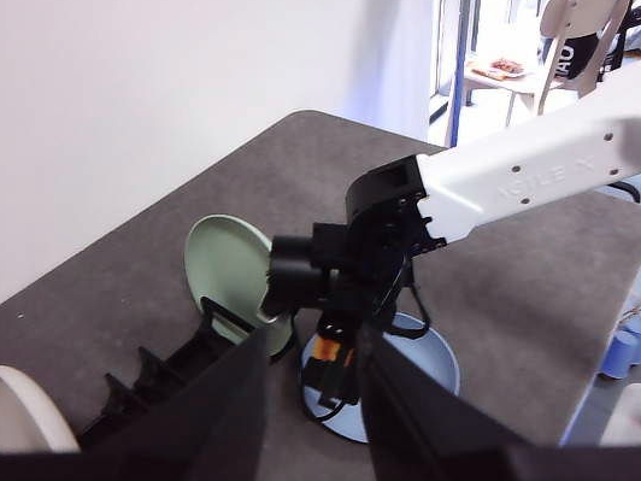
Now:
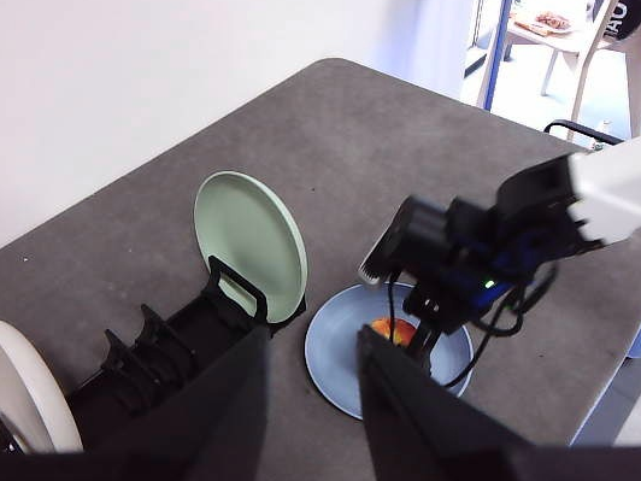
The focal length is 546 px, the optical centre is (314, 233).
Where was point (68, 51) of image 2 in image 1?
[58, 115]
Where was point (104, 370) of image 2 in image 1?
[105, 415]
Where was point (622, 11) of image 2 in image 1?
[569, 53]
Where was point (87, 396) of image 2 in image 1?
[89, 442]
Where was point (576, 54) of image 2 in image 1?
[532, 95]
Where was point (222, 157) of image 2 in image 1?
[207, 206]
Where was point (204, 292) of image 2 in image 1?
[198, 333]
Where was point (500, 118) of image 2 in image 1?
hidden
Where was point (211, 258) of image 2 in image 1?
[203, 299]
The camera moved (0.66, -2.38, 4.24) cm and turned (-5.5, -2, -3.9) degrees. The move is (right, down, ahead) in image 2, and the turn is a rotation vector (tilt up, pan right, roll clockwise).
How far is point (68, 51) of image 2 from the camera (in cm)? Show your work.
In image 1: (58, 115)
Lens distortion: small
Without the rotation = (58, 115) rotated by (5.5, 2, 3.9) degrees = (85, 44)
Parallax in x = 85 − 68 = 17 px
Pixels from centre = 85 − 314 = -229 px
Depth = (focal length × move right − pixels from centre × move ahead) / parallax = (546 × 0.66 − (-229) × 4.24) / 17 = (360.36 − (-970.96)) / 17 = 1331.32 / 17 = 78.3 cm
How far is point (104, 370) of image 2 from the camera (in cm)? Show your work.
In image 1: (105, 415)
Lens distortion: small
Without the rotation = (105, 415) rotated by (5.5, 2, 3.9) degrees = (122, 343)
Parallax in y = 343 − 370 = -27 px
Pixels from centre = 343 − 233 = 110 px
Depth = (focal length × move down − pixels from centre × move ahead) / parallax = (546 × (-2.38) − 110 × 4.24) / (-27) = (-1299.48 − 466.4) / (-27) = -1765.88 / (-27) = 65.4 cm
